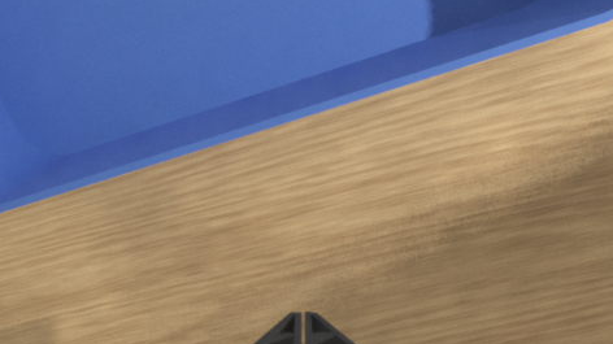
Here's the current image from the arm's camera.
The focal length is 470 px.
Question: Quick one: depth of the spot at column 330, row 110? No need to be exact.
Answer: approximately 24 centimeters

Question: What is the depth value of the spot at column 431, row 127? No need to be exact.
Answer: approximately 24 centimeters

Question: Where along the depth axis is the spot at column 446, row 221, counting from the camera? No need to be exact.
Answer: approximately 26 centimeters

